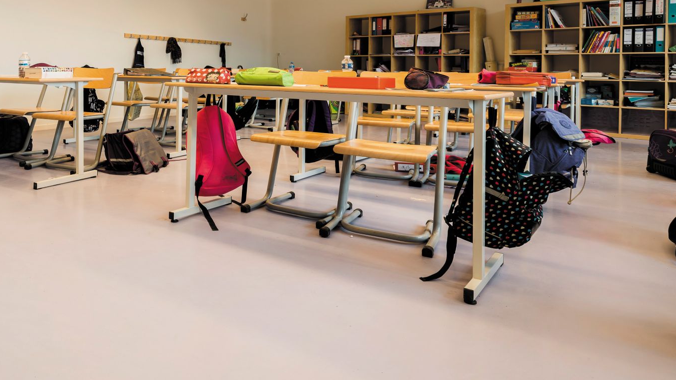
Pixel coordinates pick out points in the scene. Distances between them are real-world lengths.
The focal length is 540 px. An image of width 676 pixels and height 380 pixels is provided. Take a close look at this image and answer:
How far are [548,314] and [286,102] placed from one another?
2.47 meters

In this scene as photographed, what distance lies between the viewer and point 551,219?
2978 mm

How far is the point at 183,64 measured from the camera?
28.0ft

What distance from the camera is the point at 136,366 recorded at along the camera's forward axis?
1.42m

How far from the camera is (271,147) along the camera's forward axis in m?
5.38

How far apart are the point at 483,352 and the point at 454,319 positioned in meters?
0.21

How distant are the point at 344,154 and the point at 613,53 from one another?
5.68 meters

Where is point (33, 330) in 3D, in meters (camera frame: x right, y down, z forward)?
(-0.89, 0.41, 1.58)

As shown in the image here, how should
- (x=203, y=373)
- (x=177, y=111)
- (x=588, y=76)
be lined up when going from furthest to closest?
(x=588, y=76) → (x=177, y=111) → (x=203, y=373)

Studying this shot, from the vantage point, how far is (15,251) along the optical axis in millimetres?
2234

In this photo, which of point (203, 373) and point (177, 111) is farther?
point (177, 111)

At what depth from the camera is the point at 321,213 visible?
2923 mm

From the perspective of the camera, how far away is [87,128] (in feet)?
20.8

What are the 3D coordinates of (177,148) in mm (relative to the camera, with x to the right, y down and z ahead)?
(-1512, -386, 5025)

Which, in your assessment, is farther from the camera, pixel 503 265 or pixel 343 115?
pixel 343 115

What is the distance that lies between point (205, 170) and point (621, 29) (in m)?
5.95

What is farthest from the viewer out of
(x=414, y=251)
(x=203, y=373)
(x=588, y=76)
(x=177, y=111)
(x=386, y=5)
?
(x=386, y=5)

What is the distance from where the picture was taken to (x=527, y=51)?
287 inches

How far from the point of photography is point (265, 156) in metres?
4.86

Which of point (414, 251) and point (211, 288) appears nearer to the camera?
point (211, 288)

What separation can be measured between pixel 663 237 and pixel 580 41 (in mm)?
4936

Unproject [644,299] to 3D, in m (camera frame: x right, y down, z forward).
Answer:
(1.06, 0.38, 1.95)

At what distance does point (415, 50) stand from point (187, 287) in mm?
7059
